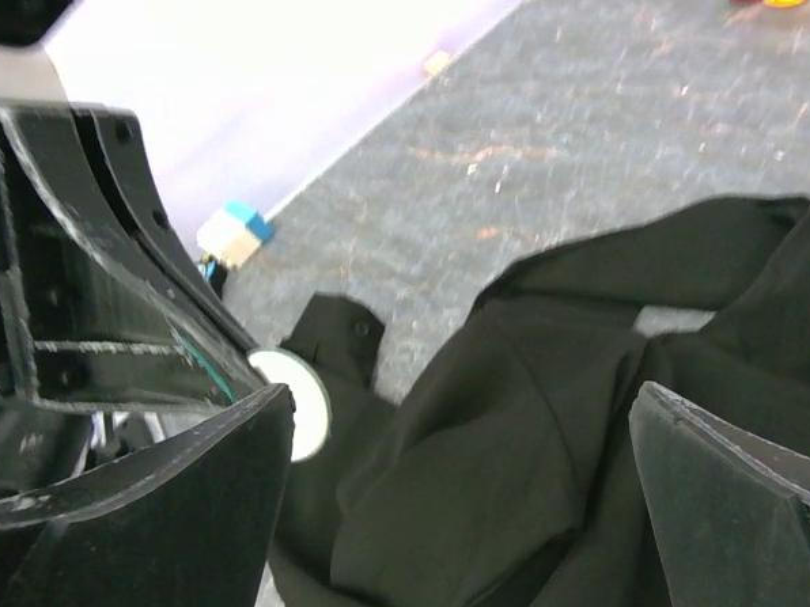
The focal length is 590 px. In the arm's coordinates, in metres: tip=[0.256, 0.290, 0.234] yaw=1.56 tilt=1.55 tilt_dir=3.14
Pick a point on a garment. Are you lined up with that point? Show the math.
Garment: pixel (464, 509)
Where the gripper would land, going straight down: (584, 549)
Offset right in the picture ~ -0.052 m
Offset up in the picture ~ 0.022 m
Picture right, in the arm's axes = (cos(yaw), sin(yaw)) = (cos(1.56), sin(1.56)) = (0.011, 1.000)
Picture up, in the arm's axes = (-sin(yaw), cos(yaw)) = (-1.000, 0.011)
Move = offset right * picture right + offset up * picture up = -0.052 * (0.011, 1.000) + 0.022 * (-1.000, 0.011) = (-0.023, -0.052) m
New position = tip + move = (0.256, 0.290) + (-0.023, -0.052) = (0.233, 0.238) m
Length of the move = sqrt((-0.023)**2 + (-0.052)**2) = 0.057 m
Lined up (within 0.02 m)? 0.057 >= 0.02, so no
